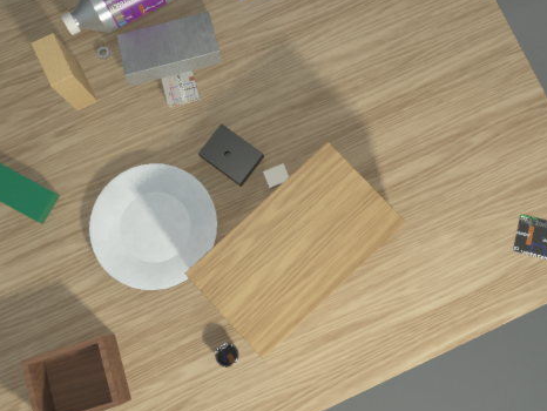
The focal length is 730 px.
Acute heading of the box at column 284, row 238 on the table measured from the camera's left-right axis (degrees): 43
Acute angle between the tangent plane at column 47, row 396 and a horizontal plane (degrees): 88
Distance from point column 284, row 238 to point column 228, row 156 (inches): 6.9
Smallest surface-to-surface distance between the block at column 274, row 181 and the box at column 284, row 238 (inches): 0.4
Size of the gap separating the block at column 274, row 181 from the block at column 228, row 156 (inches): 0.5
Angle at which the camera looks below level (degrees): 81
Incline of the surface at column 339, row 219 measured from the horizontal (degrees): 0
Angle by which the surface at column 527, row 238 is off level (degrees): 0
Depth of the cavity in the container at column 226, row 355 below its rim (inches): 0.8
